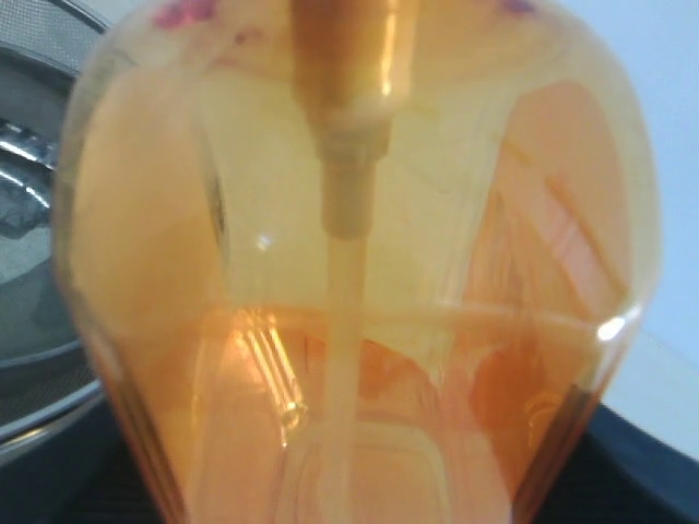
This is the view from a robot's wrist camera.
Estimate the real-world distance between the point at [677, 411] and the point at [635, 58].
(A) 455 millimeters
(B) 288 millimeters
B
need distance the point at [25, 229] to the point at [33, 226]
3 millimeters
I want to know how far the point at [33, 370] is from the point at [33, 64].
(A) 62 millimeters
(B) 131 millimeters
(C) 274 millimeters
B
